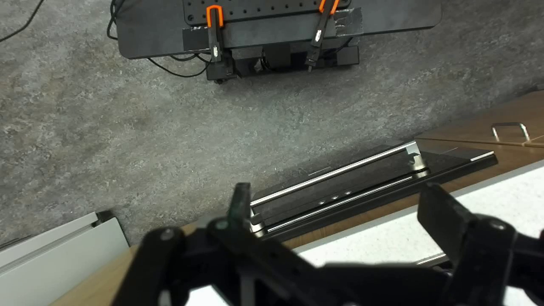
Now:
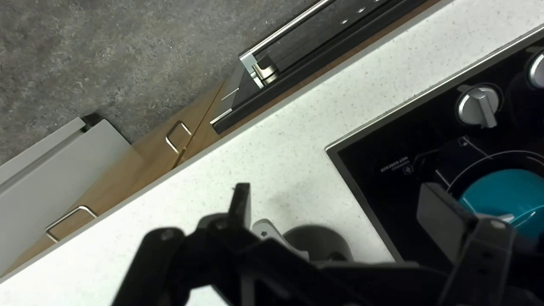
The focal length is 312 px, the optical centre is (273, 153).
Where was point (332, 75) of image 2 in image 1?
hidden
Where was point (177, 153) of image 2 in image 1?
hidden
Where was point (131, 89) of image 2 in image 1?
[148, 197]
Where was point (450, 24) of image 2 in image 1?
[373, 238]
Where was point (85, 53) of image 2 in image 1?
[122, 160]
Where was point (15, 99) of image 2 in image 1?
[48, 183]
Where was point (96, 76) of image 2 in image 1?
[123, 180]
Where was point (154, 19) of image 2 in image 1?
[186, 147]
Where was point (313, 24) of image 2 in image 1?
[301, 195]
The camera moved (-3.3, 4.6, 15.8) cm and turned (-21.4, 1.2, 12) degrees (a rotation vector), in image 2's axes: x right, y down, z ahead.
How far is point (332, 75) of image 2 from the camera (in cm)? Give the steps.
Match in image 1: hidden, so can't triangulate
Estimated depth ≈ 33.4 cm
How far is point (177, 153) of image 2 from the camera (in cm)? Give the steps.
Match in image 1: hidden, so can't triangulate
Estimated depth ≈ 58.6 cm
